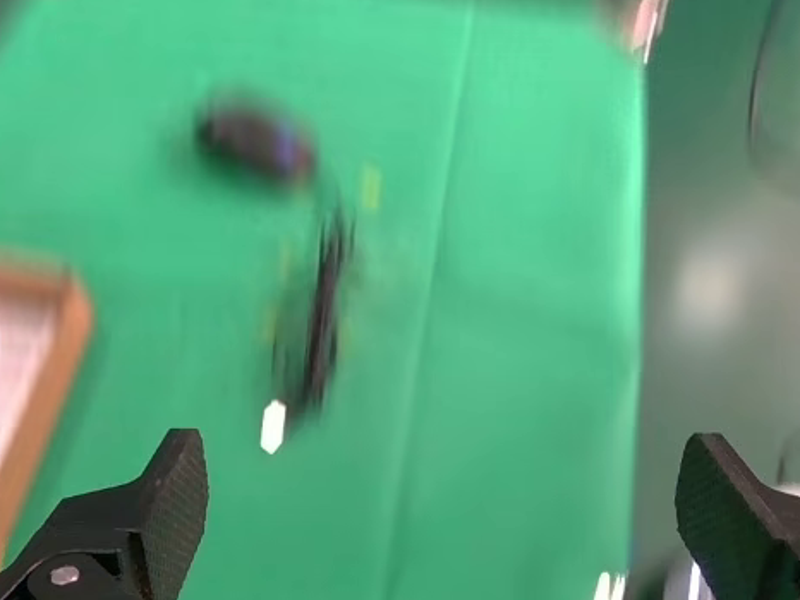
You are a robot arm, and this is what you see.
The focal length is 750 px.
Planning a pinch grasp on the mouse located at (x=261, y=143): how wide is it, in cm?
Around 4.9 cm
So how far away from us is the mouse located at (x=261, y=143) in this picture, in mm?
Around 596 mm
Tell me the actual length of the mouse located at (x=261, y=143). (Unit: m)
Around 0.097 m
